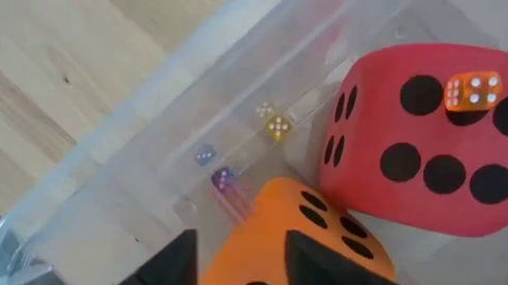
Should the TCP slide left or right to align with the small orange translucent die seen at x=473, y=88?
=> right
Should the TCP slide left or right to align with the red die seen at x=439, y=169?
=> right
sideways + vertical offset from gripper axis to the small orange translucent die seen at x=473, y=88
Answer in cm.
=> right 8.7 cm and up 4.6 cm
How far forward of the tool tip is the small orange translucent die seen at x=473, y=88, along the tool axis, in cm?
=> approximately 3.6 cm
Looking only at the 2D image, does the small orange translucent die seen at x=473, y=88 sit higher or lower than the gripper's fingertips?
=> higher
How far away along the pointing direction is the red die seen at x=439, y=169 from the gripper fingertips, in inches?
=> approximately 1.6 in
